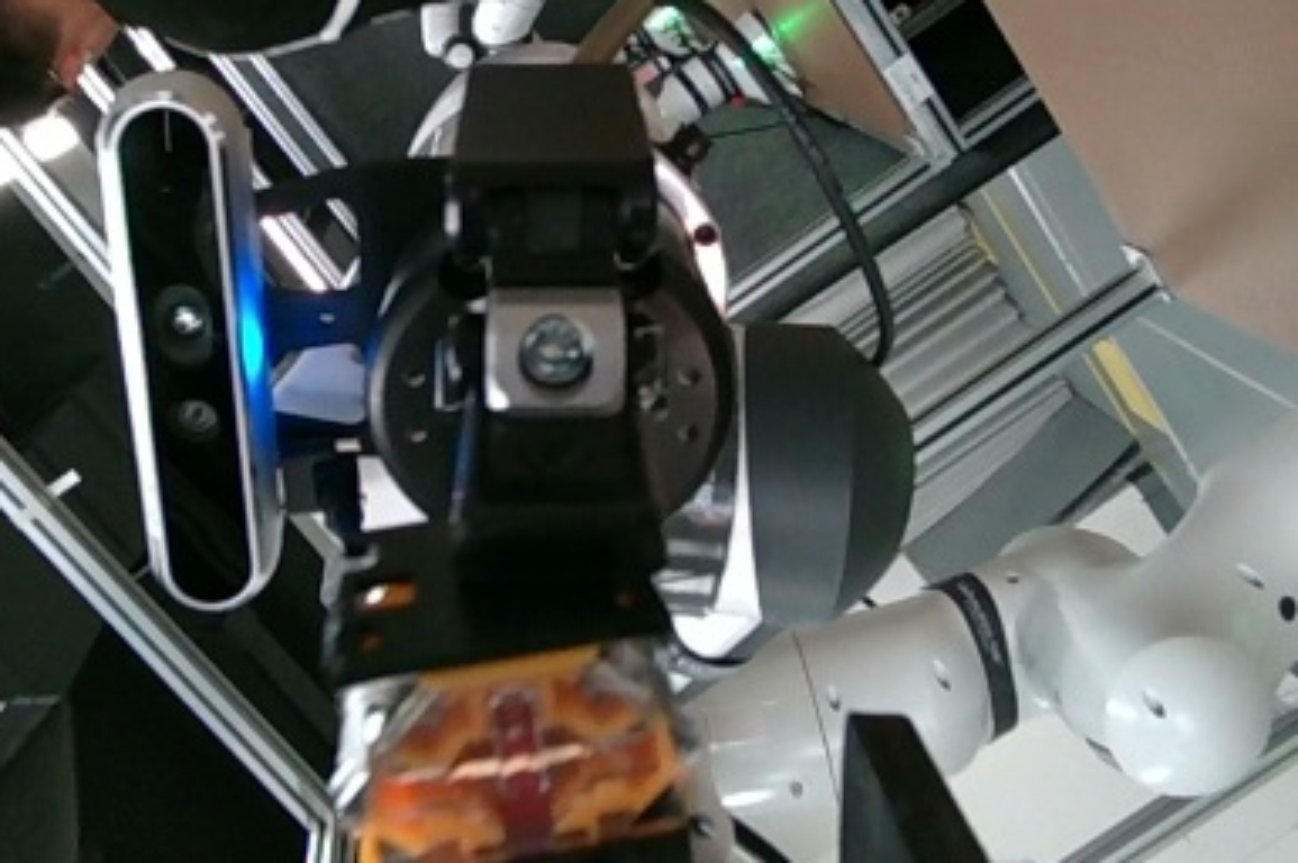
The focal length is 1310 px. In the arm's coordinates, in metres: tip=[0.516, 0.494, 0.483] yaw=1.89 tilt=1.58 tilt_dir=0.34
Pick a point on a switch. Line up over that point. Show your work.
Switch: at (517, 780)
Where the gripper would land: right of the image
Error right in the image ≈ 0.022 m (measured parallel to the ground, though from here the point appears left of the landing spot)
Error up in the image ≈ -0.029 m
Image right, in the arm's axes = (cos(yaw), sin(yaw)) = (cos(1.89), sin(1.89)) = (-0.314, 0.949)
Image up, in the arm's axes = (-sin(yaw), cos(yaw)) = (-0.949, -0.314)
Move = error right · image right + error up · image up = 0.022 · (-0.314, 0.949) + (-0.029) · (-0.949, -0.314) = (0.021, 0.030) m
New position = tip + move = (0.516, 0.494) + (0.021, 0.030) = (0.537, 0.524) m
Distance to move = √(0.021² + 0.030²) = 0.037 m
Lined up to begin with (within 0.02 m)? 0.037 ≥ 0.02, so no
